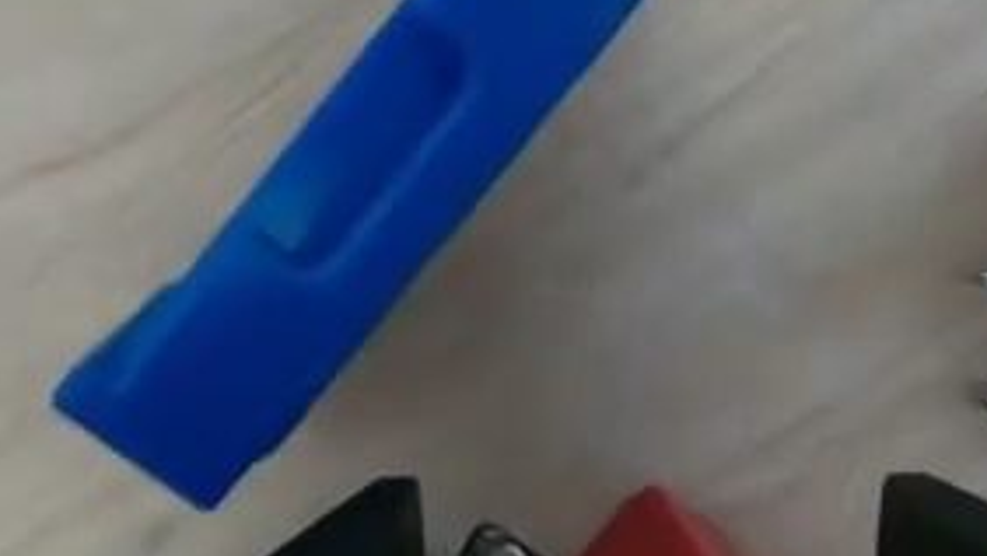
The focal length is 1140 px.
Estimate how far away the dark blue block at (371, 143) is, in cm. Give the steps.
True span ≈ 1.4 cm
Opposite edges: (319, 102), (465, 217)
Span in the image = √((465 - 319)² + (217 - 102)²) = 186 px
Distance from the camera = focal length · true span / span in the image = 1140 · 1.4 / 186 = 8.6 cm
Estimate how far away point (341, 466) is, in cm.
12.6
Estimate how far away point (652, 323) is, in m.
0.13
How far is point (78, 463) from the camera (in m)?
0.12
